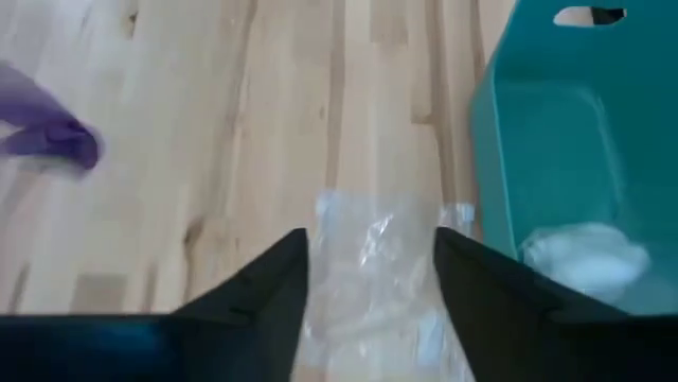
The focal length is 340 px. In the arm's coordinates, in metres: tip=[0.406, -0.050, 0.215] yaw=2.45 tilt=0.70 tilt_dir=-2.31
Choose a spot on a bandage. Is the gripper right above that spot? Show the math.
Bandage: at (375, 260)
Where the gripper would land: (339, 287)
Gap right in the image: about 0.033 m
Gap up in the image: about 0.025 m
Image right, in the arm's axes = (cos(yaw), sin(yaw)) = (cos(2.45), sin(2.45)) = (-0.770, 0.638)
Image up, in the arm's axes = (-sin(yaw), cos(yaw)) = (-0.638, -0.770)
Move = gap right * image right + gap up * image up = 0.033 * (-0.770, 0.638) + 0.025 * (-0.638, -0.770) = (-0.041, 0.002) m
New position = tip + move = (0.406, -0.050) + (-0.041, 0.002) = (0.365, -0.048) m
Length of the move = sqrt((-0.041)^2 + 0.002^2) = 0.041 m
Lined up (within 0.02 m)? 0.041 >= 0.02, so no
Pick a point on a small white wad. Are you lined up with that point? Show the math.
Small white wad: at (584, 259)
Where the gripper would land: (339, 287)
Gap right in the image: about 0.188 m
Gap up in the image: about 0.018 m
Image right, in the arm's axes = (cos(yaw), sin(yaw)) = (cos(2.45), sin(2.45)) = (-0.770, 0.638)
Image up, in the arm's axes = (-sin(yaw), cos(yaw)) = (-0.638, -0.770)
Move = gap right * image right + gap up * image up = 0.188 * (-0.770, 0.638) + 0.018 * (-0.638, -0.770) = (-0.156, 0.106) m
New position = tip + move = (0.406, -0.050) + (-0.156, 0.106) = (0.250, 0.056) m
Length of the move = sqrt((-0.156)^2 + 0.106^2) = 0.189 m
Lined up (within 0.02 m)? 0.189 >= 0.02, so no
